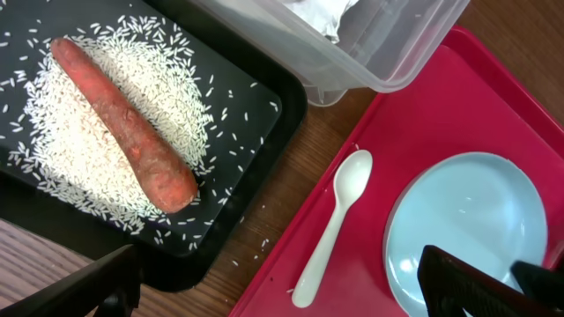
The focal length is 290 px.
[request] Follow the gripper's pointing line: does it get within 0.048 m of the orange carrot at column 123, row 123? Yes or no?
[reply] No.
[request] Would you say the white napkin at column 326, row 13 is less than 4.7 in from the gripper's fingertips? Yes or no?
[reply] No.
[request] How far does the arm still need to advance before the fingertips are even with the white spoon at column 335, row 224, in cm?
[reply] That'd be 13.9 cm.
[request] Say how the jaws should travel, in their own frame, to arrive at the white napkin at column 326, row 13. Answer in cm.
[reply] In the tool frame, the offset from the fingertips to the white napkin at column 326, row 13 is 3.5 cm right, 7.7 cm up and 18.1 cm forward.
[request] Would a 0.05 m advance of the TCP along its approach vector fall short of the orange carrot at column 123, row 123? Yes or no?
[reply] Yes.
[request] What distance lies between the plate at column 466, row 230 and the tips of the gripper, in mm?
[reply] The fingertips are 292 mm from the plate at column 466, row 230.
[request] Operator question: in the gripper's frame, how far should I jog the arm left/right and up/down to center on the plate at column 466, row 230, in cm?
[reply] To line the gripper up with the plate at column 466, row 230 in its own frame, it should move 19.8 cm right and 13.0 cm down.
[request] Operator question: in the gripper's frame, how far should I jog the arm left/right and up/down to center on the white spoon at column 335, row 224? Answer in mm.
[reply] The sideways and vertical offset from the gripper's axis to the white spoon at column 335, row 224 is 49 mm right and 96 mm down.
